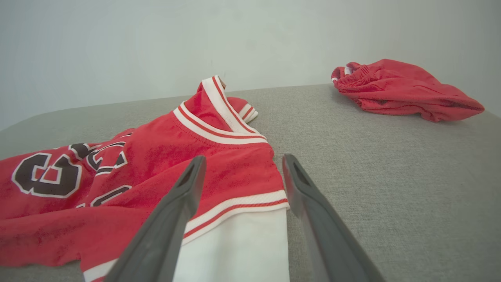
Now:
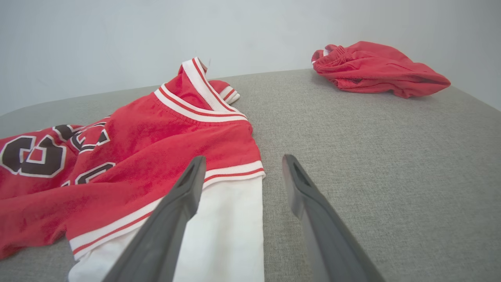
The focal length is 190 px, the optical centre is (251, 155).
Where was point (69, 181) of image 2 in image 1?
[84, 204]
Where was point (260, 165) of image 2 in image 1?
[284, 195]
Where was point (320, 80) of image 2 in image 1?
[341, 98]
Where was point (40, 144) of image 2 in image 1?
[56, 163]
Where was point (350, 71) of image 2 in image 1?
[374, 92]
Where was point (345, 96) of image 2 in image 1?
[369, 117]
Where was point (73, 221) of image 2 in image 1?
[87, 249]
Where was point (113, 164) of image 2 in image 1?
[130, 187]
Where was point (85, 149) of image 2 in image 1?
[102, 171]
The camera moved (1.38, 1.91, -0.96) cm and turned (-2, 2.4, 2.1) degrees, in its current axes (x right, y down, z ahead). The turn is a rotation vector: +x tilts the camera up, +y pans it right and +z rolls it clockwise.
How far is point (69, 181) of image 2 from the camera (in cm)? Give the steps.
In image 1: (84, 204)
Lens distortion: too large to triangulate
Estimated depth ≈ 16.9 cm
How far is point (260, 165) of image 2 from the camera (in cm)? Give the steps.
In image 1: (284, 195)
Lens distortion: small
With the camera's turn undone = (284, 195) rotated by (2, -2.4, -2.1) degrees = (277, 187)
Shift in y = 187 − 165 = 22 px
Pixels from centre = 187 − 155 = 32 px
Depth = (focal length × move down − pixels from centre × move ahead) ÷ shift = (190 × 1.91 − 32 × (-0.96)) ÷ 22 = (362.9 − (-30.72)) ÷ 22 = 393.62 ÷ 22 = 17.9 cm
